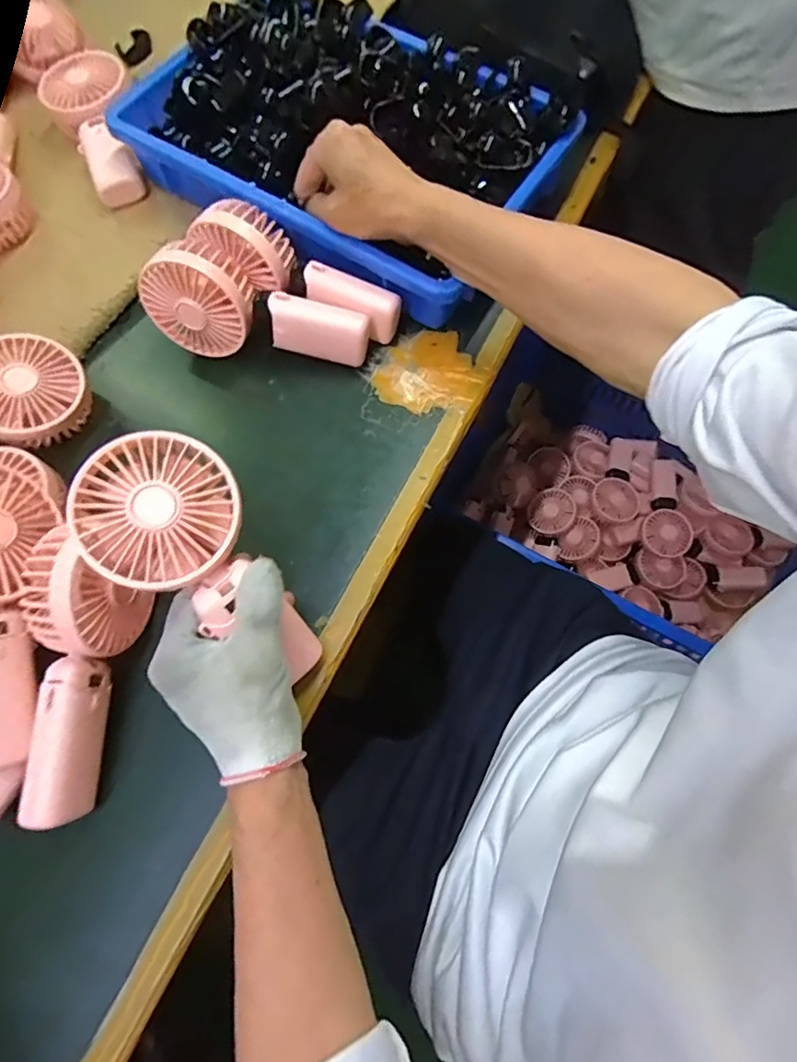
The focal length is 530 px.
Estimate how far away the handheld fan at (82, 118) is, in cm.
51.9
